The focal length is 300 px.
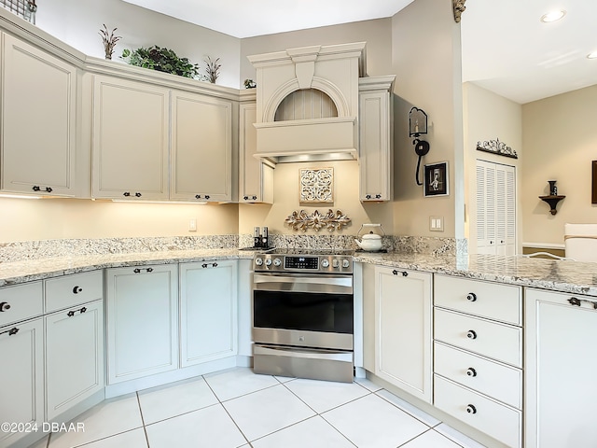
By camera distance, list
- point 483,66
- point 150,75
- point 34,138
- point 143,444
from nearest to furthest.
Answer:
point 143,444, point 34,138, point 150,75, point 483,66

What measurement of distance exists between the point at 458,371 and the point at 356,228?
5.00ft

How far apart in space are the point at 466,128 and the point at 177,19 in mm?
3758

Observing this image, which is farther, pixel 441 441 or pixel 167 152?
pixel 167 152

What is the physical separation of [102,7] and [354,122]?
2475 millimetres

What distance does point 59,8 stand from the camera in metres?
2.45

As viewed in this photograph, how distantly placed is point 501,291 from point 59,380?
2478mm

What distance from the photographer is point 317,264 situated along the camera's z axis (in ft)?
7.72

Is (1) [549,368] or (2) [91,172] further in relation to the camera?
(2) [91,172]

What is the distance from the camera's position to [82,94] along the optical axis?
2.26 metres

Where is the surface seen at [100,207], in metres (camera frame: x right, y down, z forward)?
(-1.72, -0.14, 2.59)

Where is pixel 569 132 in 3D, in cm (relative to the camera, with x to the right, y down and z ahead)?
(389, -132, 429)

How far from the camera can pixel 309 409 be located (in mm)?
1967

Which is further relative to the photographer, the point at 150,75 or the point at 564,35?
the point at 564,35

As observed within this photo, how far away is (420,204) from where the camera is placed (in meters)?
2.62

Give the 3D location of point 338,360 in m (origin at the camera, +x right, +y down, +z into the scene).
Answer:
(0.31, 1.06, 2.32)

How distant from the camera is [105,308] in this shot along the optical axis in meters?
2.07

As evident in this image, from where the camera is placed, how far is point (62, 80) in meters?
2.12

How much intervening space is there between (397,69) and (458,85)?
65 centimetres

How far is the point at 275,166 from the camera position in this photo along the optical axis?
3113 mm

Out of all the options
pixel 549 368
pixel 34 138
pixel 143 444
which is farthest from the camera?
pixel 34 138

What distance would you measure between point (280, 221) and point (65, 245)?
184 cm

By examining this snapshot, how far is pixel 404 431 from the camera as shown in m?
1.75
